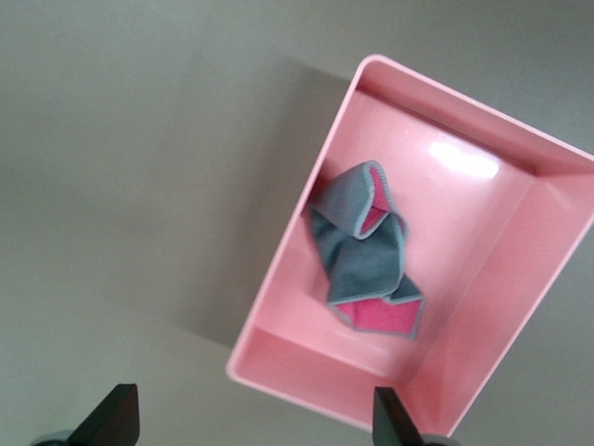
Tell me how far the end effector's fingertips are from the cloth at <358, 228>. Give it in inches. Just the number.
9.2
What is the Euclidean distance from the gripper fingertips to the pink bin at <498, 201> in inches? Just the number.
14.8
